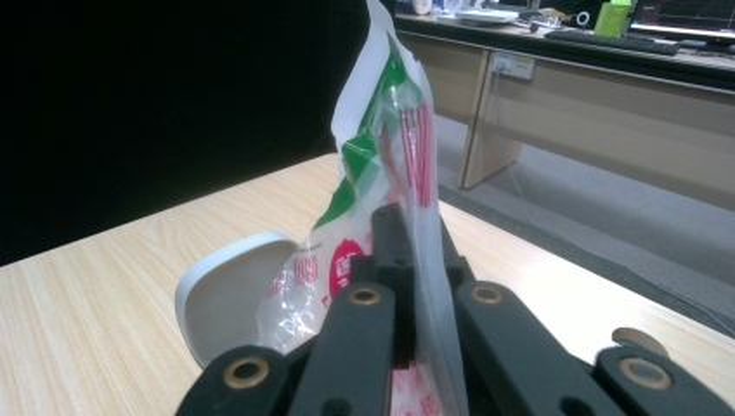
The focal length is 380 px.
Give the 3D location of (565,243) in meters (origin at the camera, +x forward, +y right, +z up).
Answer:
(1.643, 0.870, -0.156)

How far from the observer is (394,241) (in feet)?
0.293

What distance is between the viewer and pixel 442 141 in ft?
7.692

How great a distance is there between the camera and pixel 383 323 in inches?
2.50

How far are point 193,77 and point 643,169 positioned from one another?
5.045ft

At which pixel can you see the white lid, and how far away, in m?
(231,295), 0.198 m

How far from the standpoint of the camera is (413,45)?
6.002 feet

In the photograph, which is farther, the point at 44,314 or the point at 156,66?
the point at 156,66

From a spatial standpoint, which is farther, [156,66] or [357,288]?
[156,66]

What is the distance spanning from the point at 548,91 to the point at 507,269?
130.4 cm

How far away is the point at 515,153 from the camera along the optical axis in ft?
7.136

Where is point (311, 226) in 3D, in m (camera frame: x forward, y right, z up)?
(0.516, -0.076, -0.025)

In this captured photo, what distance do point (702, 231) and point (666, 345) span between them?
1.905 meters

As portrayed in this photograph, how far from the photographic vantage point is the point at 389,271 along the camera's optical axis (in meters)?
0.079

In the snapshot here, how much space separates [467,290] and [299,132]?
103.1 centimetres

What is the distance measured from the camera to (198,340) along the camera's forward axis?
0.632 feet

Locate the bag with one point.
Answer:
(382, 146)

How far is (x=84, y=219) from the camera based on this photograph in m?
0.786

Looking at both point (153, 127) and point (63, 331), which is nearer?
point (63, 331)
